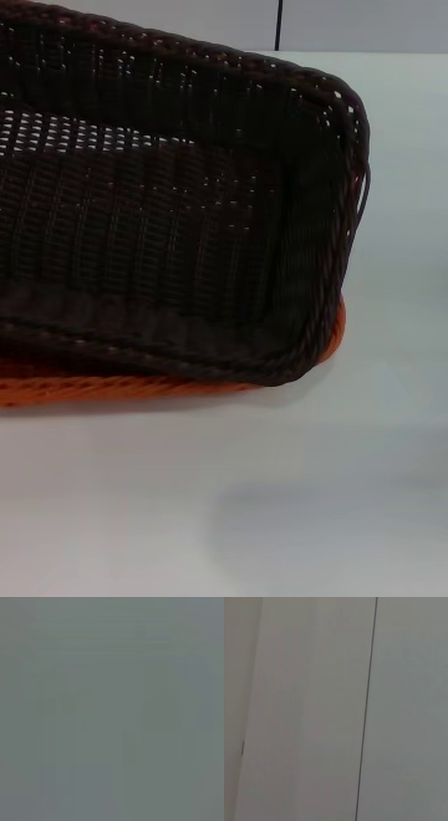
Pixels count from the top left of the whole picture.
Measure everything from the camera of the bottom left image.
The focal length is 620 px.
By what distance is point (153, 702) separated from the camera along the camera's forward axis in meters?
0.489

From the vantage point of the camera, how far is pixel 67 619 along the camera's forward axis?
20.30 inches

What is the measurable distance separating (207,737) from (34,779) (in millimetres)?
135

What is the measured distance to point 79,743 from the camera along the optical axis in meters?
0.475

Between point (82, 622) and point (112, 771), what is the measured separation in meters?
0.131

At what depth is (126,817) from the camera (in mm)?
450

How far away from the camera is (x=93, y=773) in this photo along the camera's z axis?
46.3 cm

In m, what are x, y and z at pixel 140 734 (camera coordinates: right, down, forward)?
(0.021, 0.020, 0.479)

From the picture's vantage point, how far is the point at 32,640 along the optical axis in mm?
510

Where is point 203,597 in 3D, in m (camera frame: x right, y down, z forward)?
(0.076, -0.092, 0.517)

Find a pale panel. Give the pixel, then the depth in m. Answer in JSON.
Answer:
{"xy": [102, 724], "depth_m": 0.484}

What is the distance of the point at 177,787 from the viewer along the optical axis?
1.502 feet

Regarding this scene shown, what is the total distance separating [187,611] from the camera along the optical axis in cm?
51.4

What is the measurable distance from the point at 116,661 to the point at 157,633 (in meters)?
0.041

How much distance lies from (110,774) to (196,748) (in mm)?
68
